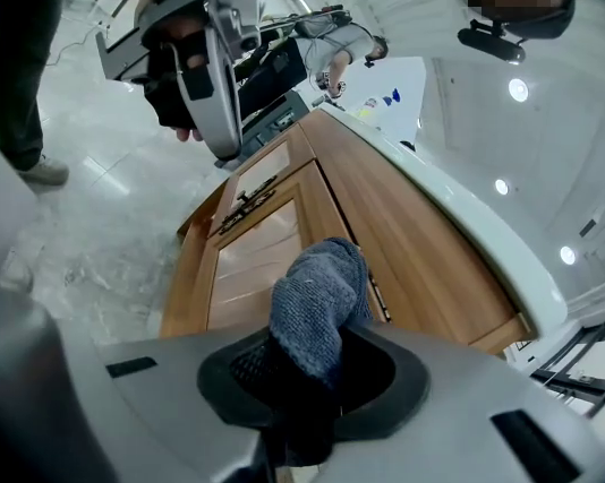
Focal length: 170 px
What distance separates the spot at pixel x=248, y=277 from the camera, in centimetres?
Maybe 21.4 centimetres.
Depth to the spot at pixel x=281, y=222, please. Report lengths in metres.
The spot at pixel x=281, y=222 sits about 0.230 metres away.
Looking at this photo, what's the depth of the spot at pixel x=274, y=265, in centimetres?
Approximately 19.4 centimetres.
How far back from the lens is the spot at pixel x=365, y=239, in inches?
Approximately 5.2 inches.
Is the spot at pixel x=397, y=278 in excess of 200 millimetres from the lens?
no
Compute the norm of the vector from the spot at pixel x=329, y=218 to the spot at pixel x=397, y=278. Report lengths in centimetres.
Approximately 8.9 centimetres.
